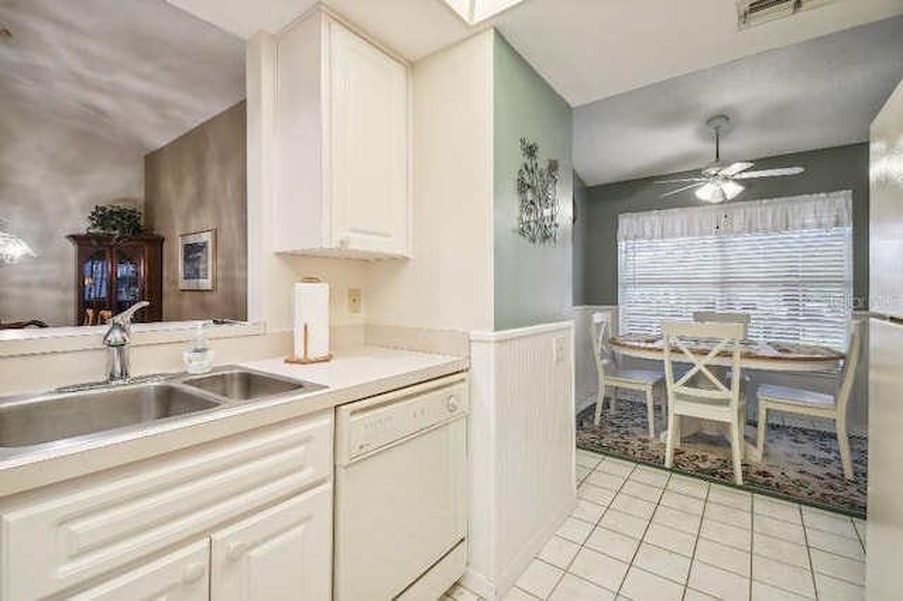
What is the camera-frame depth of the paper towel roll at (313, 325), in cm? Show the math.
Edge pixels: (311, 281), (311, 360)
Actual span parallel to the image plane ≈ 31.8 cm
Apparent span = 360 - 281 = 79 px
Focal length ≈ 400 px
Depth = focal length * actual span / apparent span = 400 * 31.8 / 79 = 161.0 cm
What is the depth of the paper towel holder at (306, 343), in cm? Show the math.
Edge pixels: (285, 358), (331, 358)
Actual span parallel to the image plane ≈ 18.2 cm
Apparent span = 331 - 285 = 46 px
Depth = focal length * actual span / apparent span = 400 * 18.2 / 46 = 158.3 cm
